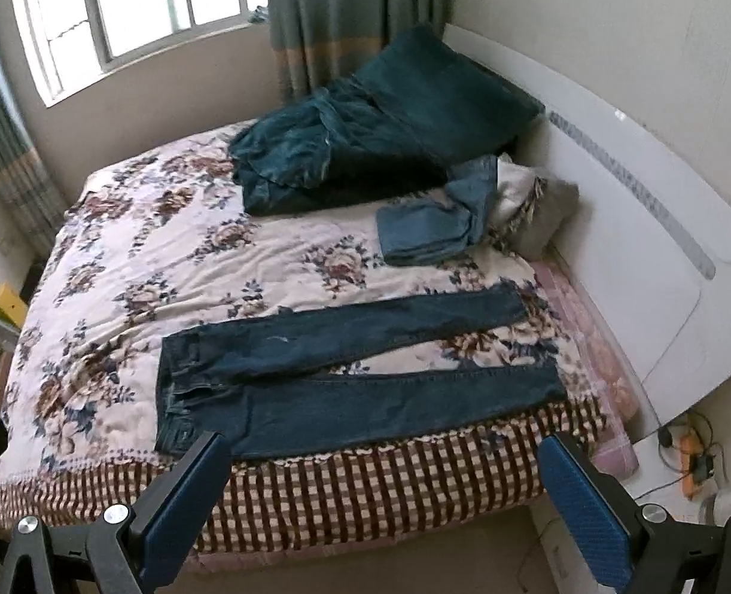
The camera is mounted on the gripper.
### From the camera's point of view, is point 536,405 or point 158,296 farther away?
I think point 158,296.

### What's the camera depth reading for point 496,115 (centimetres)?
100.9cm from the camera.

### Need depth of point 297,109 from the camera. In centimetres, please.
Roughly 129.7cm from the viewpoint.

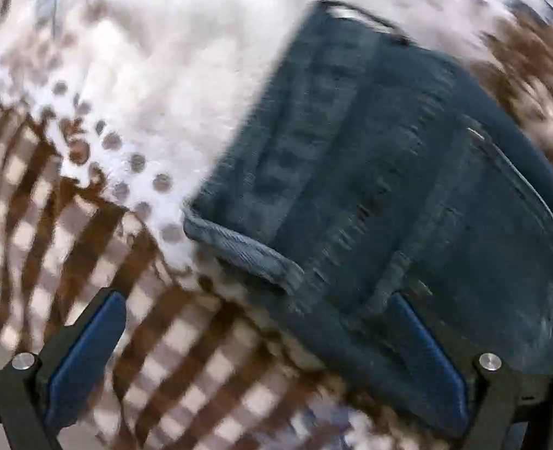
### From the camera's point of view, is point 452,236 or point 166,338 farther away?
I think point 166,338.

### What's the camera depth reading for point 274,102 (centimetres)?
16.4cm from the camera.

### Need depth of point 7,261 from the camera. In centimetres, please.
Roughly 18.5cm from the viewpoint.

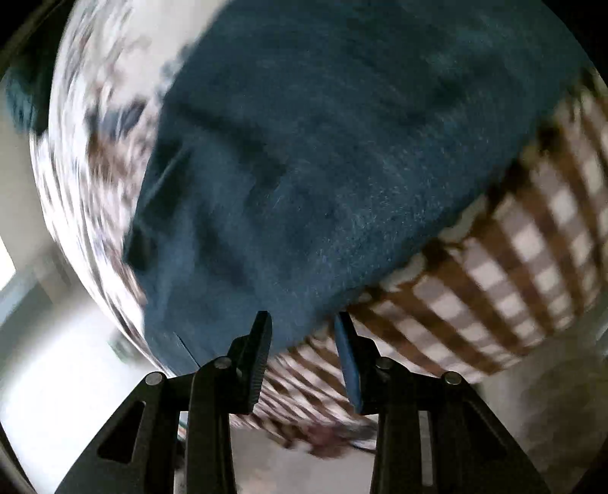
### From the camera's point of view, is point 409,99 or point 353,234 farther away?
I think point 353,234.

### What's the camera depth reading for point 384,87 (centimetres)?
6.4cm from the camera.

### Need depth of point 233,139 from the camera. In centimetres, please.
Roughly 10.4cm from the viewpoint.

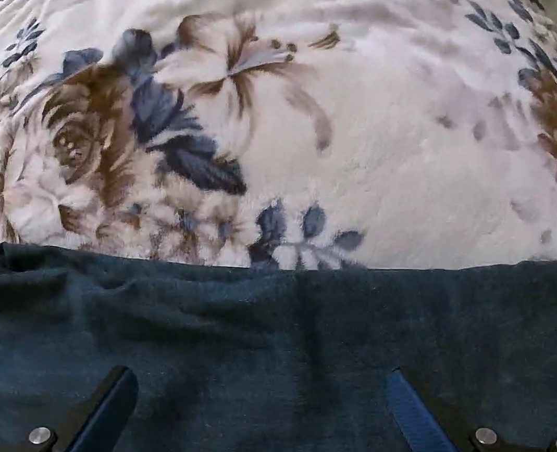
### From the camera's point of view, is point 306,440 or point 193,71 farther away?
I think point 193,71.

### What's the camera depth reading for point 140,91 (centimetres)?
19.8cm from the camera.

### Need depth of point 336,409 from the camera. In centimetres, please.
Roughly 14.3cm from the viewpoint.

